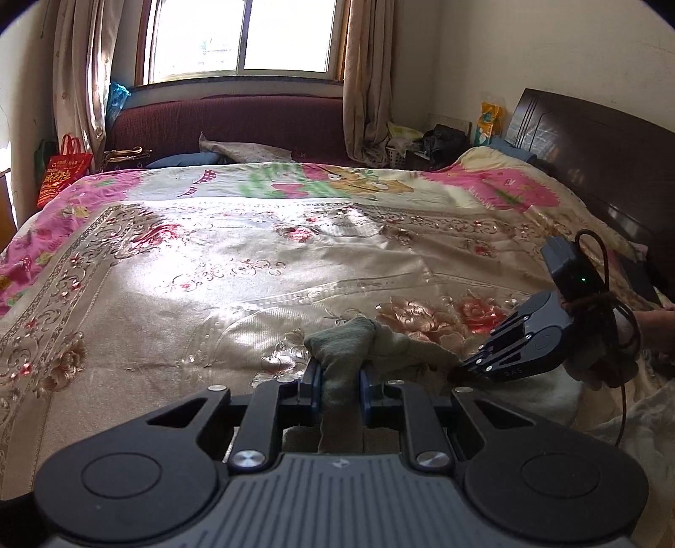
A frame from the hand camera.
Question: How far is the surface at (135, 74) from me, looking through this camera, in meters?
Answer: That's 1.383 m.

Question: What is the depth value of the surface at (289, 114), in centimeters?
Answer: Close to 178.1 cm.

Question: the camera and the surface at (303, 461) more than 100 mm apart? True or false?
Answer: False.

